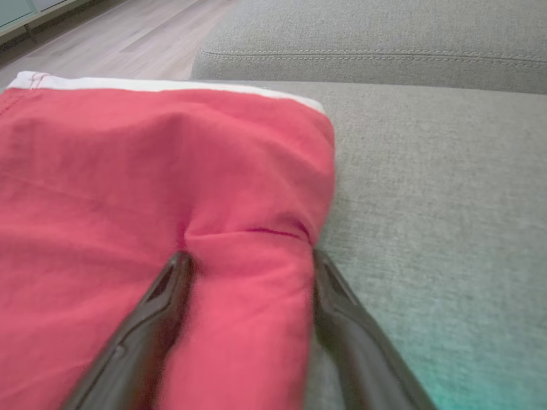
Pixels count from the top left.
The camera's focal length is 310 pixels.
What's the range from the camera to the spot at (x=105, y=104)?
11.6 cm.

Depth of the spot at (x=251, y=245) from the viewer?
8.9 cm.

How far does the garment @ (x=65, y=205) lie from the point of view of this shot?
9.2 cm.

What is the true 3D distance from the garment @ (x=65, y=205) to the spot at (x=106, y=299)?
3.5 cm.

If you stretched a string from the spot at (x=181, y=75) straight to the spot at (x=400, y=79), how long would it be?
109.0 cm.

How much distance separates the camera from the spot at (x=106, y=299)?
8.0 cm.

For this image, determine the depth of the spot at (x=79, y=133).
9.6 cm.

